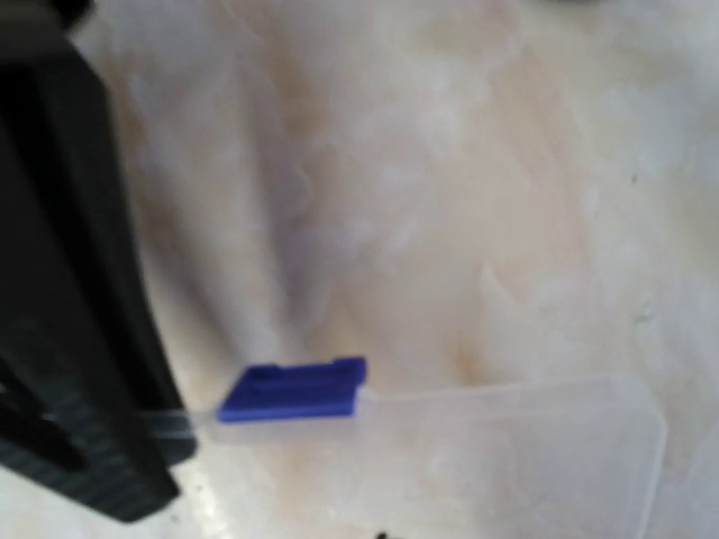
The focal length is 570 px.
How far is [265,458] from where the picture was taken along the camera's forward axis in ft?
0.484

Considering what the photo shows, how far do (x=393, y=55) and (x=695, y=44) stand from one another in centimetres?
8.8

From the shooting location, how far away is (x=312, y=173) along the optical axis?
154 millimetres

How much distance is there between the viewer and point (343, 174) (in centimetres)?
15.3

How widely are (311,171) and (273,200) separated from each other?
0.013 metres

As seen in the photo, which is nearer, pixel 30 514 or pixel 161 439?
pixel 161 439

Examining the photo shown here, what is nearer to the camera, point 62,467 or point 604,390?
point 62,467

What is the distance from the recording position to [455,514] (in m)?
0.140

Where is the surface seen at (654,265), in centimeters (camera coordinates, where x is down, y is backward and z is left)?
(-0.1, -14.0, -7.9)

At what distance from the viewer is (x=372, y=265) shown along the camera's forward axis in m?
0.149

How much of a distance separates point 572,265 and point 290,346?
0.076m

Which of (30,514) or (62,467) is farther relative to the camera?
(30,514)

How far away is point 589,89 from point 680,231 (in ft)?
0.150

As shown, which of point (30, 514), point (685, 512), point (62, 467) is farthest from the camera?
point (30, 514)

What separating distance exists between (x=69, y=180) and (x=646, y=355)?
0.451 ft

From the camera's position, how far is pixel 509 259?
0.475ft

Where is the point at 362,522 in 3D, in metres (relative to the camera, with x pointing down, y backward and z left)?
(0.066, -0.142, -0.002)

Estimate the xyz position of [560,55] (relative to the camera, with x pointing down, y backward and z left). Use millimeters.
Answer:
(-60, -148, -57)

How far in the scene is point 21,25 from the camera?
95 millimetres

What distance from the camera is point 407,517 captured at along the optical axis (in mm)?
141

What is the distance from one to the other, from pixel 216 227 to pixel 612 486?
0.415ft

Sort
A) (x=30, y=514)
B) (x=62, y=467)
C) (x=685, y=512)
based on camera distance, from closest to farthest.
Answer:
(x=62, y=467), (x=685, y=512), (x=30, y=514)

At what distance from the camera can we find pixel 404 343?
0.146 m
